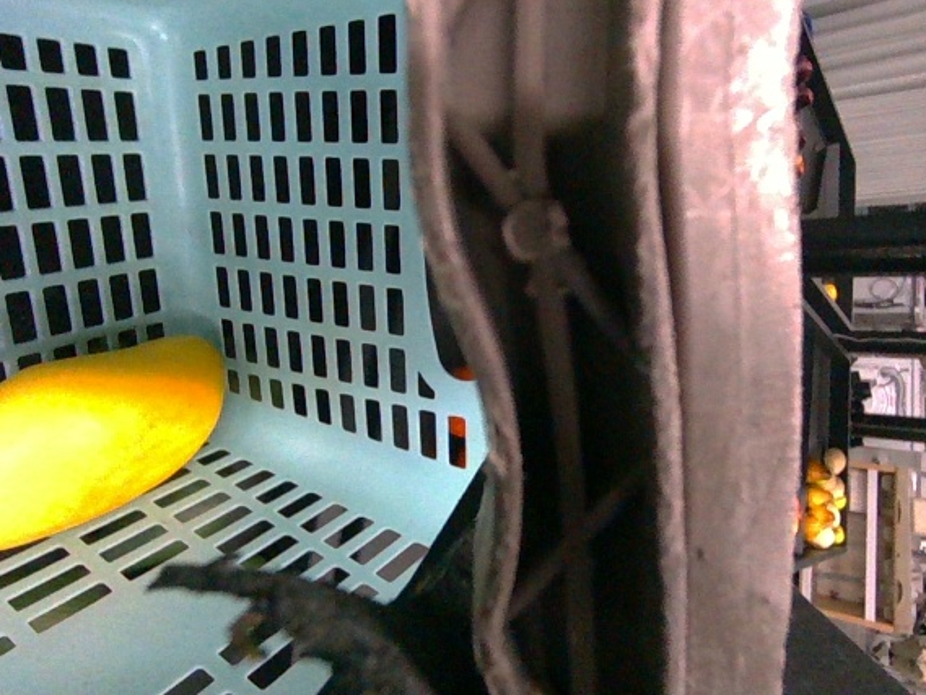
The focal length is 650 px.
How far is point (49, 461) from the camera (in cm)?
24.0
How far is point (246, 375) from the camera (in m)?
0.318
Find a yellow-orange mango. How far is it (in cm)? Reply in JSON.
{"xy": [98, 435], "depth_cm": 25.7}
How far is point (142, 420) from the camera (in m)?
0.275
